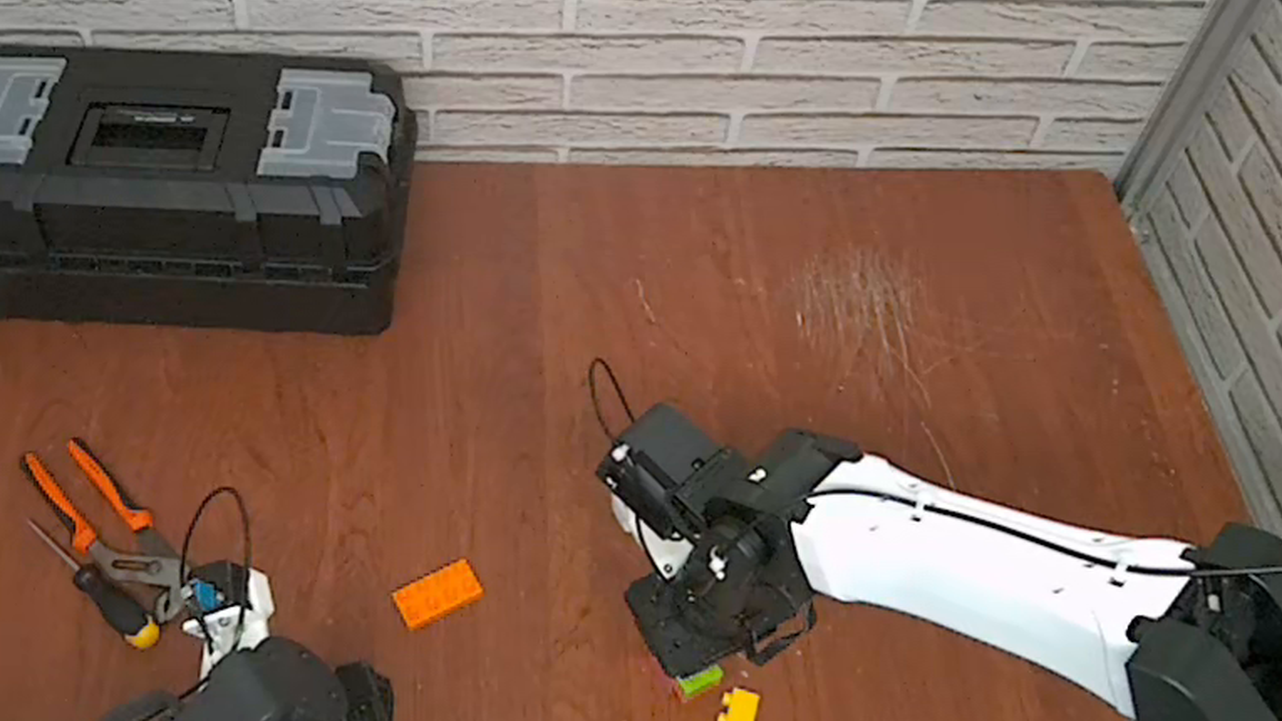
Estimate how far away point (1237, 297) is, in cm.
111.1
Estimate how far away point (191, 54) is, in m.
1.155
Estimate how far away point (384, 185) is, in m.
1.002
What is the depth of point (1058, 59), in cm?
116.0
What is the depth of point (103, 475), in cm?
99.6
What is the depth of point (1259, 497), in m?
1.066
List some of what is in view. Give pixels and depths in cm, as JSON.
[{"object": "black plastic toolbox", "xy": [170, 186], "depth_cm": 98.4}, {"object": "orange lego brick", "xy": [453, 586], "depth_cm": 94.3}]
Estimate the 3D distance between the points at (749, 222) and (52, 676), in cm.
74.8
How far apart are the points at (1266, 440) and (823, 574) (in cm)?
68.0
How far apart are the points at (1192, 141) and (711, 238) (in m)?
0.477
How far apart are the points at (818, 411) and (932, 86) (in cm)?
36.0
